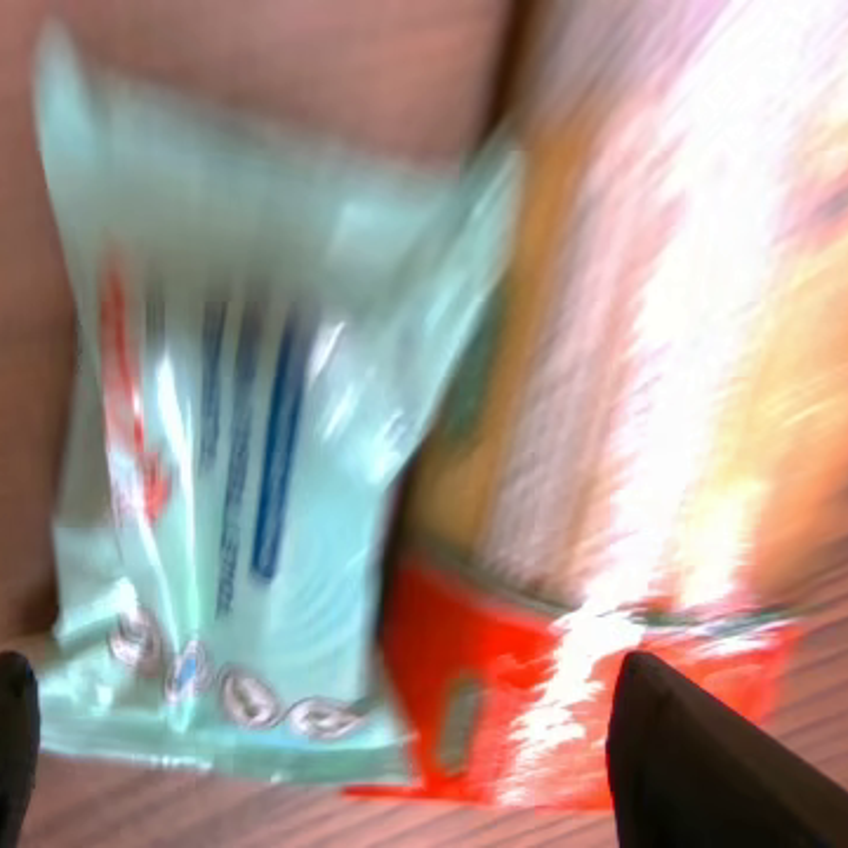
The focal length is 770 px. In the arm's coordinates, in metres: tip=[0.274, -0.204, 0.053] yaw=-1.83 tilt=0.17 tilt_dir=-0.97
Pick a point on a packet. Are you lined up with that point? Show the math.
Packet: at (286, 267)
Spot straight below the gripper: (284, 568)
Gap right in the image ≈ 0.001 m
Gap up in the image ≈ 0.048 m
Image right, in the arm's axes = (cos(yaw), sin(yaw)) = (cos(-1.83), sin(-1.83)) = (-0.256, -0.967)
Image up, in the arm's axes = (-sin(yaw), cos(yaw)) = (0.967, -0.256)
Move = gap right · image right + gap up · image up = 0.001 · (-0.256, -0.967) + 0.048 · (0.967, -0.256) = (0.046, -0.013) m
Target = tip + move = (0.274, -0.204) + (0.046, -0.013) = (0.320, -0.217) m
Length of the move = √(0.046² + (-0.013)²) = 0.048 m
Lined up (within 0.02 m)? 0.048 ≥ 0.02, so no
